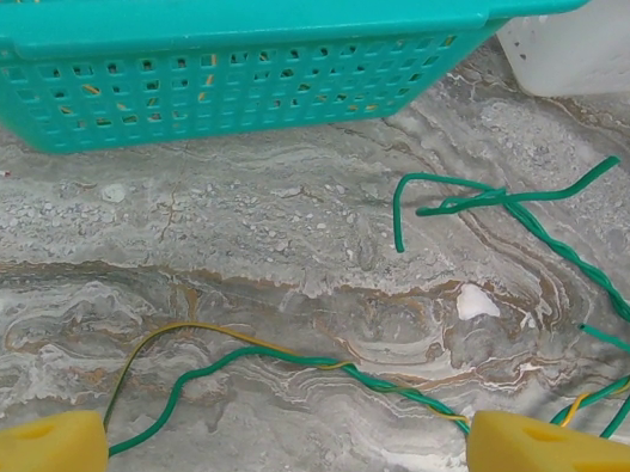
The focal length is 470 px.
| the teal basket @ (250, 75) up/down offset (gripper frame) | 2.3 inches up |
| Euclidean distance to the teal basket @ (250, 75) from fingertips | 5.3 inches |
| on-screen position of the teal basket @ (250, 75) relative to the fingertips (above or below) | above |
